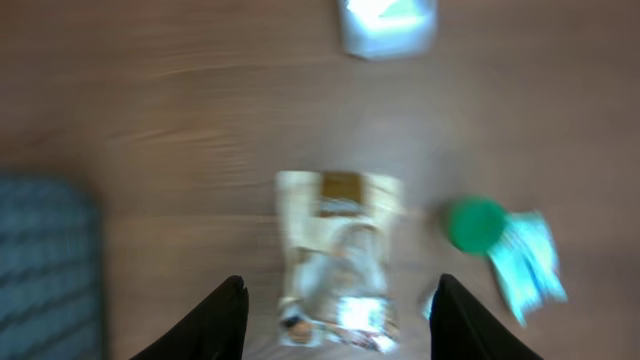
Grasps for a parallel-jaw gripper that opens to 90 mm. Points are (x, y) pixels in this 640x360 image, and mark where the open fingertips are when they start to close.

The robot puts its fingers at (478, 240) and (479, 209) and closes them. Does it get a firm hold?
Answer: No

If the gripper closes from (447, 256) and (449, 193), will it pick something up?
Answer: Yes

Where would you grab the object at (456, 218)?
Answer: [[463, 259], [471, 190]]

